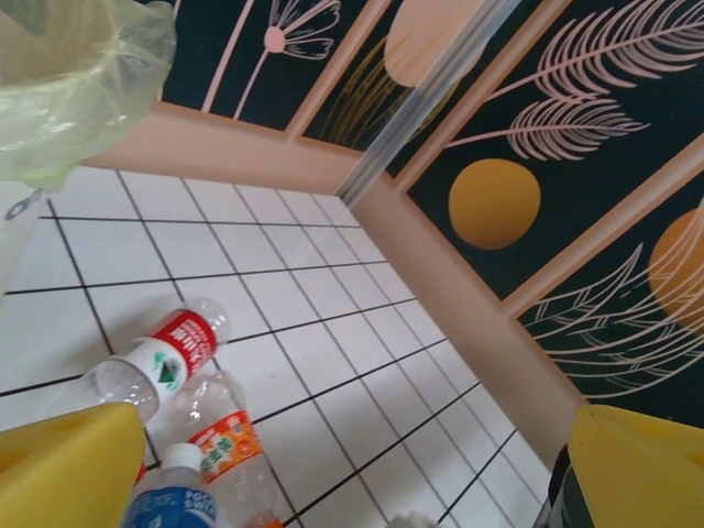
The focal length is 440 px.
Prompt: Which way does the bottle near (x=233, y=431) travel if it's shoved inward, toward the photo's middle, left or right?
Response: right

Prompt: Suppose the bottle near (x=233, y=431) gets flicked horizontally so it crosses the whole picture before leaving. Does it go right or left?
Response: right

